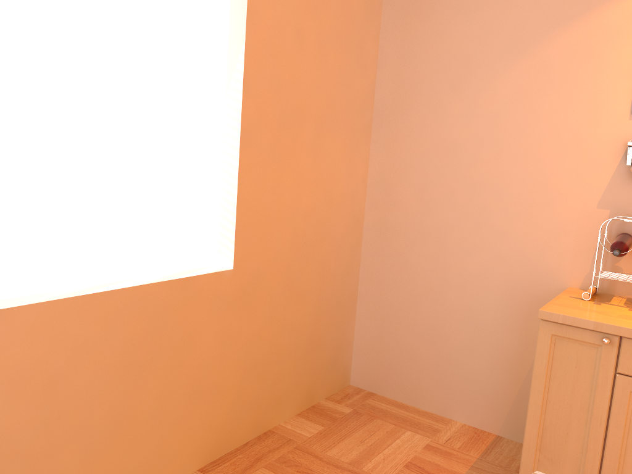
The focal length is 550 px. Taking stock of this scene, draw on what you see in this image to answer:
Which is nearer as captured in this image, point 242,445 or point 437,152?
point 242,445

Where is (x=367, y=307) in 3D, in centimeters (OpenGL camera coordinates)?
(32, -44, -340)

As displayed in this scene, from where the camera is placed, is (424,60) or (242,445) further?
(424,60)

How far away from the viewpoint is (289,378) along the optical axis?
294 centimetres

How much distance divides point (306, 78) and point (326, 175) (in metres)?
0.53

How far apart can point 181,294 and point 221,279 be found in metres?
0.22

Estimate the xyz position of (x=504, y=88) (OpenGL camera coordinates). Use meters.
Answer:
(0.97, 0.77, -2.83)

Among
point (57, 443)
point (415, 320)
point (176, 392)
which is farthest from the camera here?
point (415, 320)

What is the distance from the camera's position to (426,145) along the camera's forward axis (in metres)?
3.10

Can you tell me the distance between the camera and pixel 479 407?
3029mm

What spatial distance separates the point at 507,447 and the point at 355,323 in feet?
3.62

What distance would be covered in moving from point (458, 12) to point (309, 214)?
1349 millimetres

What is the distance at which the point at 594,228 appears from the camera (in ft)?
8.65

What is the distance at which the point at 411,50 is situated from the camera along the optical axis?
3.11 metres

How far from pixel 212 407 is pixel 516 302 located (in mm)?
1632

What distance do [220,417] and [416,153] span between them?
1.77 m

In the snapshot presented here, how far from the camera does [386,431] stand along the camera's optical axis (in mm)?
2930

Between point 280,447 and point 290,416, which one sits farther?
point 290,416

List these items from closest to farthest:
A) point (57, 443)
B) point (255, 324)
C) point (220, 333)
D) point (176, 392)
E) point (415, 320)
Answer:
point (57, 443), point (176, 392), point (220, 333), point (255, 324), point (415, 320)

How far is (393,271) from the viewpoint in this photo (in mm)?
3277

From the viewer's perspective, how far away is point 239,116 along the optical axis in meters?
2.37

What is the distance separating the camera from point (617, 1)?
2511mm

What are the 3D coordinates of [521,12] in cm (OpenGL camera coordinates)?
(104, 113, -275)
